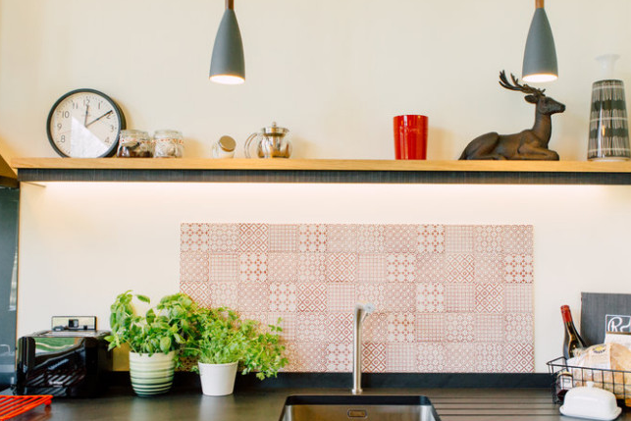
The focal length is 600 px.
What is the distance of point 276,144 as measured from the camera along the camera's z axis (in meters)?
2.32

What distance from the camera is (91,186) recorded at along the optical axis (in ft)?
8.22

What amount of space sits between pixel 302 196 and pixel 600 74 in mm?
1347

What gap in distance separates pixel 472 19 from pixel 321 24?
0.64m

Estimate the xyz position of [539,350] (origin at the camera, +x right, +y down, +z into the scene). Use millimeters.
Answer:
(922, 578, 2449)

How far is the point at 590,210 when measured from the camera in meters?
2.48

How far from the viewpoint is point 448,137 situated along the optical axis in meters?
2.50

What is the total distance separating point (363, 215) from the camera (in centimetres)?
250

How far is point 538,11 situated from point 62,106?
1.86 metres

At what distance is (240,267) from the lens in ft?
8.14

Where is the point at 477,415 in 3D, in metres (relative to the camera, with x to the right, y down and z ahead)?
(0.55, 0.70, 2.04)

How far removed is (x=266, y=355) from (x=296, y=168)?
737 millimetres

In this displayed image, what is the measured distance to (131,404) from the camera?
217cm

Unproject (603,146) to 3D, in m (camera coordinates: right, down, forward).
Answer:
(1.11, -0.25, 2.30)

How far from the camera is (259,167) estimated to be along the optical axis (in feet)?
7.32

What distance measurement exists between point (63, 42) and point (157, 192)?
0.75m

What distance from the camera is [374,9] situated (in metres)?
2.53

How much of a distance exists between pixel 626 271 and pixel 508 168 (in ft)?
2.41
